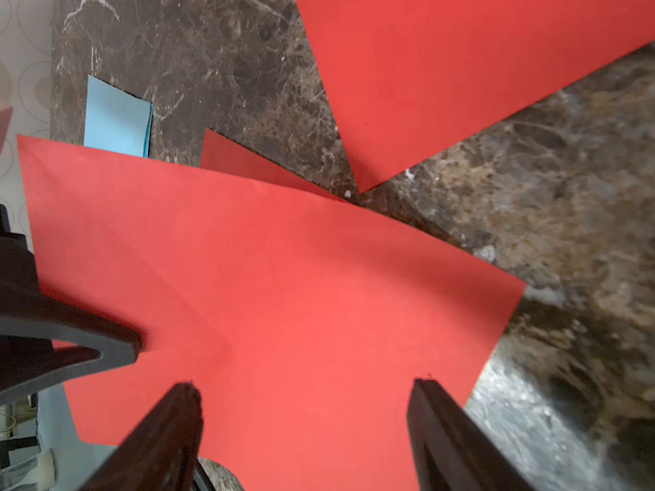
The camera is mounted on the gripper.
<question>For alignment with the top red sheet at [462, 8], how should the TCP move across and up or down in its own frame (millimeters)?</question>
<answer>right by 53mm, then up by 93mm</answer>
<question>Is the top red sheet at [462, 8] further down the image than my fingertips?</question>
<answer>no</answer>
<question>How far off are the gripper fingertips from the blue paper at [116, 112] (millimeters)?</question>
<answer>~340mm</answer>
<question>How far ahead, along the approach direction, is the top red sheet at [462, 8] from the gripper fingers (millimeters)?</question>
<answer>~70mm</answer>
